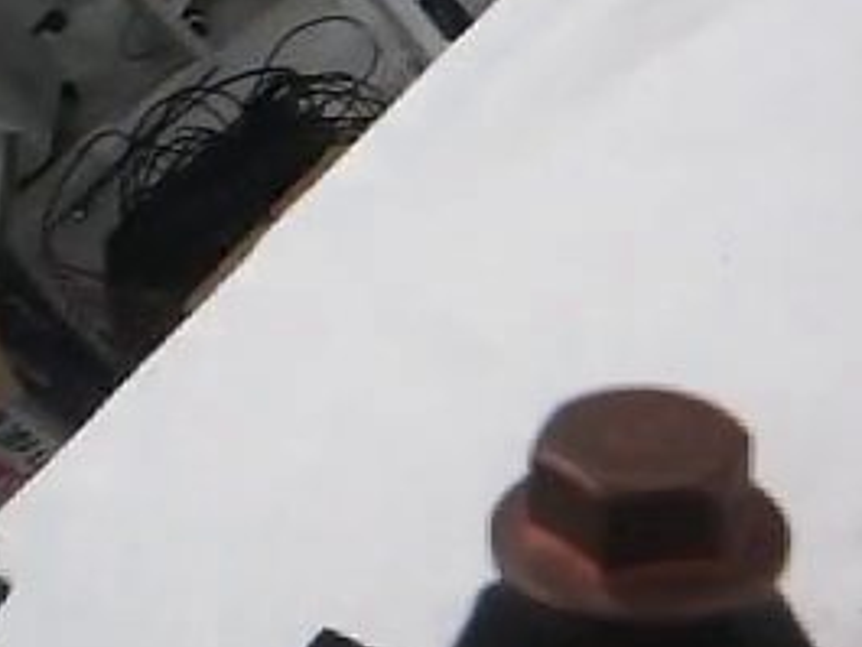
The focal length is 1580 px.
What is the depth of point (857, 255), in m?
0.53
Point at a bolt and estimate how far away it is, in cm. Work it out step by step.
Location: (639, 515)
Opposite edges: (502, 505), (775, 505)
Size in pixels = 775 - 502 = 273 px
Actual size ≈ 1.9 cm
Distance = focal length * actual size / size in pixels = 1580 * 1.9 / 273 = 11.0 cm
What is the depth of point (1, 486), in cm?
213.1
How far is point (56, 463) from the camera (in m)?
0.72
